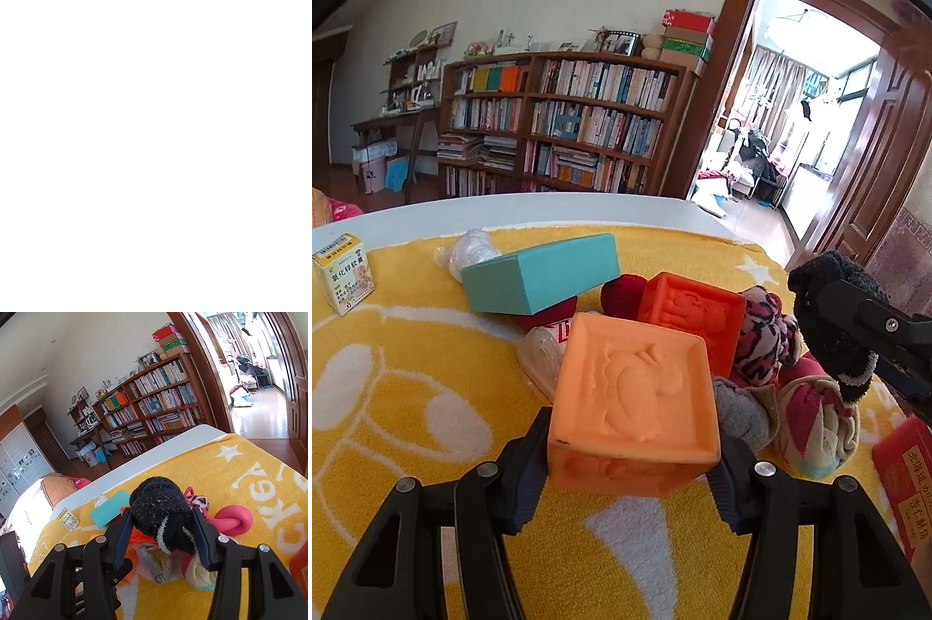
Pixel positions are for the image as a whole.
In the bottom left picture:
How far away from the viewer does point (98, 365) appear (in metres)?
1.733

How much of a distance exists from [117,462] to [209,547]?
2.576m

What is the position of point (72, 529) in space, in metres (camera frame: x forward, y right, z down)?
(0.339, -0.234, 0.176)

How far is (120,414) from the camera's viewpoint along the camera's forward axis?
198.2 centimetres

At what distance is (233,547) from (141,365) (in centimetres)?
180.0

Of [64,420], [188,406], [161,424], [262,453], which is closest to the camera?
[262,453]

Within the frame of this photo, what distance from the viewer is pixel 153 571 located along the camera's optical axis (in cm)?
13.7

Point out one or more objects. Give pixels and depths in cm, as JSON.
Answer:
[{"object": "pink knotted toy", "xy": [233, 520], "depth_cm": 14.0}, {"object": "rolled black sock", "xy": [157, 501], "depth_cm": 10.1}]

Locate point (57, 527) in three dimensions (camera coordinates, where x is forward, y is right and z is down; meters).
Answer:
(0.398, -0.350, 0.213)

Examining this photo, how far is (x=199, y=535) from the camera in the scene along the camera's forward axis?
0.079 metres

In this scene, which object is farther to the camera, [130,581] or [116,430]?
[116,430]

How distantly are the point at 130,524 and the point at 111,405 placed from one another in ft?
7.181

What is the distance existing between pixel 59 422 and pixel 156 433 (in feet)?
11.159

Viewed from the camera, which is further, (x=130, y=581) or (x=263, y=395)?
(x=263, y=395)

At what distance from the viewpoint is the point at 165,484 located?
0.118 metres

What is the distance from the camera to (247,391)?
2.259 meters

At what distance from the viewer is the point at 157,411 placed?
5.310 feet

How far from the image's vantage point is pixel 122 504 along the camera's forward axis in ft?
0.829
